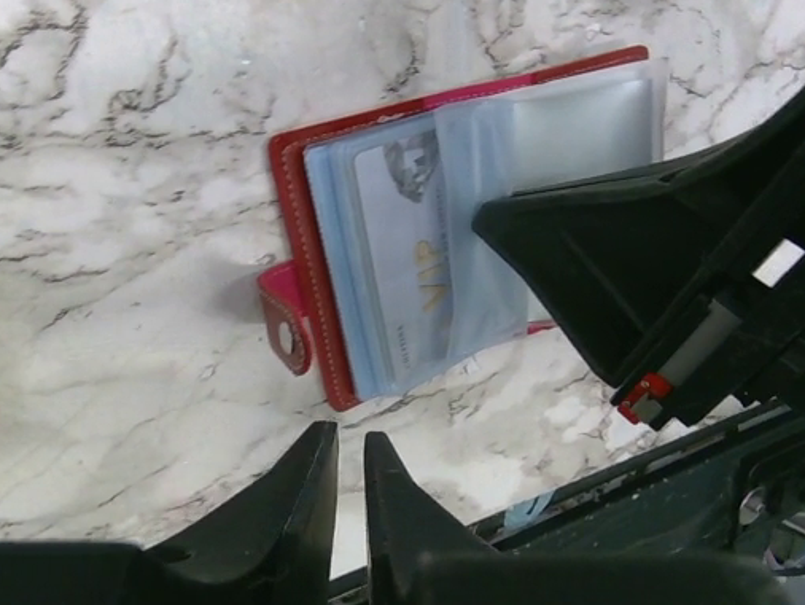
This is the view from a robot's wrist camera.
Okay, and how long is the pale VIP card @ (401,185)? 0.083 m
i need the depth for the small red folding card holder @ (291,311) 0.177 m
